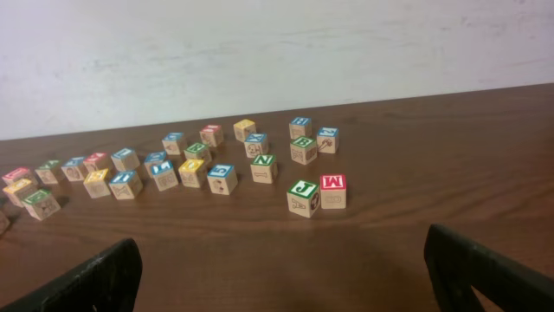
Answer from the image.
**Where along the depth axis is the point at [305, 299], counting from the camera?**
25.0cm

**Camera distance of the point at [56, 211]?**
41.3cm

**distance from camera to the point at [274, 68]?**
57.1cm

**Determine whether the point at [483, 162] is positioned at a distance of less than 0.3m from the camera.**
No

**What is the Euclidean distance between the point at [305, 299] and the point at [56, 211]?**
39.0cm

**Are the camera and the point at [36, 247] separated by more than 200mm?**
Yes

